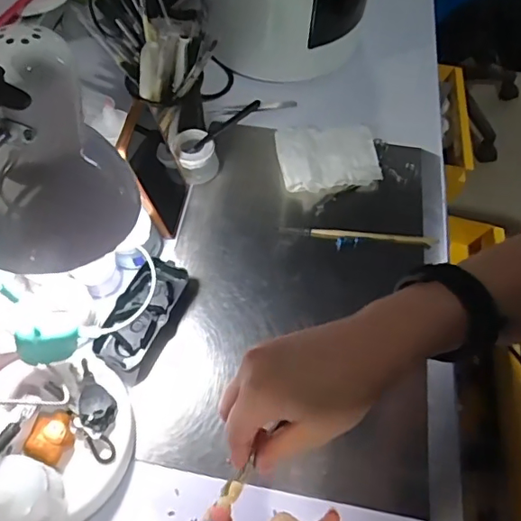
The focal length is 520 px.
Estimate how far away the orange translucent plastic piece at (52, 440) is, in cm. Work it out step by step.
Edges: (65, 412), (40, 462)
Actual size across the line of sight: about 4.6 cm
Size in the image = sqrt((65 - 40)^2 + (462 - 412)^2) = 56 px
Distance from the camera = focal length * actual size / size in the image = 520 * 4.6 / 56 = 42.7 cm
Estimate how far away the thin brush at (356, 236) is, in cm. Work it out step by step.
Edges: (280, 231), (433, 242)
Actual size across the line of sight: about 16.8 cm
Size in the image = sqrt((433 - 280)^2 + (242 - 231)^2) = 153 px
Distance from the camera = focal length * actual size / size in the image = 520 * 16.8 / 153 = 57.1 cm
